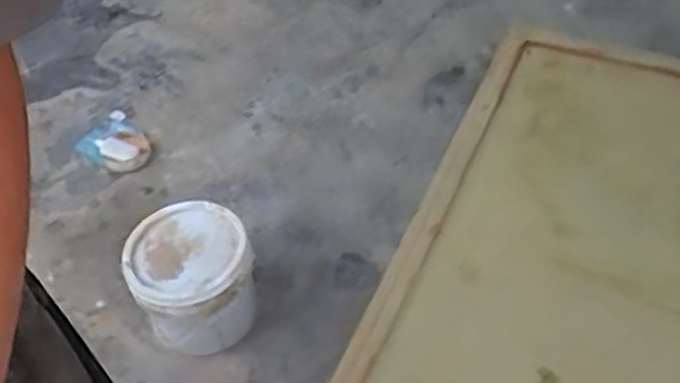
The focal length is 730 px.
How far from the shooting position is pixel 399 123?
1483 millimetres

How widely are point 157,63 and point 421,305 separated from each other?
98.2 centimetres

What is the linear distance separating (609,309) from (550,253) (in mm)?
101

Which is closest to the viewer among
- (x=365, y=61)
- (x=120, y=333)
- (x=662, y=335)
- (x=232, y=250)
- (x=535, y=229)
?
(x=662, y=335)

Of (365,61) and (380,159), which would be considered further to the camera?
(365,61)

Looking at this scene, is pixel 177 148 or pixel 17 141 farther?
pixel 177 148

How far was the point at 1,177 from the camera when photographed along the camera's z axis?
0.333 m

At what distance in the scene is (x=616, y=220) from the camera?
3.799ft

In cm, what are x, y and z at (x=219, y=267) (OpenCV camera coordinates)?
(-18.0, 11.3, 108.9)

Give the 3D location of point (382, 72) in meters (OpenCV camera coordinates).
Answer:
(0.092, -0.257, 1.580)

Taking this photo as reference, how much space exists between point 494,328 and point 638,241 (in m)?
0.378

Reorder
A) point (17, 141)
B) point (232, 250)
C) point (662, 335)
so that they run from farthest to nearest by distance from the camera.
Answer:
point (232, 250) → point (662, 335) → point (17, 141)

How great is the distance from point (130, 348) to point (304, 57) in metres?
0.788

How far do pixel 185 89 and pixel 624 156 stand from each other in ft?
3.034

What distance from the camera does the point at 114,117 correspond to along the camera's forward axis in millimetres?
1537

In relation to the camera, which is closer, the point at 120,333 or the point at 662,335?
the point at 662,335

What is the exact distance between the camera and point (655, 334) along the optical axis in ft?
2.934

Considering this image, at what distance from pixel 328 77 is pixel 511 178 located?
2.115 feet

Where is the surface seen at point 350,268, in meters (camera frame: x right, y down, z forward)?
(0.018, 0.133, 1.260)

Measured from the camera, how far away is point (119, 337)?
3.947ft

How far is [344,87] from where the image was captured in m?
1.587

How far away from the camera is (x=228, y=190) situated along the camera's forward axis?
1.409 metres

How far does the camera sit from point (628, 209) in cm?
112.3
